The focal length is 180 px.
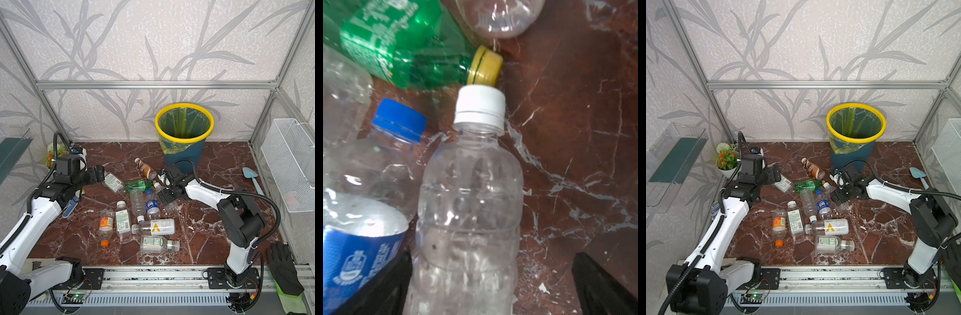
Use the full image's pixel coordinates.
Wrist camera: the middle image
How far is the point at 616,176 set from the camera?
13.3cm

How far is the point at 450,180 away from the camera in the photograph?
0.09 metres

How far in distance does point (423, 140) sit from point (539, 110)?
97mm

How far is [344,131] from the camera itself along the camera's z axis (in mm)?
126

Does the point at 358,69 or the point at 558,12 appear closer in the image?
the point at 358,69

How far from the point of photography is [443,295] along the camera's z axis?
0.08m

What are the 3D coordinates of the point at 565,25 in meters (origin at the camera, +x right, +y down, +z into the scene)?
(0.069, -0.101, 0.142)

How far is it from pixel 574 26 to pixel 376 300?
20.3cm

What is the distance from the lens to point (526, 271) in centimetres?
13.8

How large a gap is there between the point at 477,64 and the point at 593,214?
135 millimetres

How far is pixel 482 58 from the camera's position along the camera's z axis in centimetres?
11.7

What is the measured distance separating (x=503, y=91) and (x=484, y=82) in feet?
0.10

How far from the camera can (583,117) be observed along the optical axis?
13.8cm

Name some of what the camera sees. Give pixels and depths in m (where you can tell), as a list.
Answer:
- clear white-capped bottle (471,191)
- blue-labelled bottle (334,245): 0.094 m

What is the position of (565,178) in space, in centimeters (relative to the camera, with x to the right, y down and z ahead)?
(6.8, 1.6, 13.7)

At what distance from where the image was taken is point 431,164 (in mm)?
98

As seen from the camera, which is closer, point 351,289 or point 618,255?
point 351,289
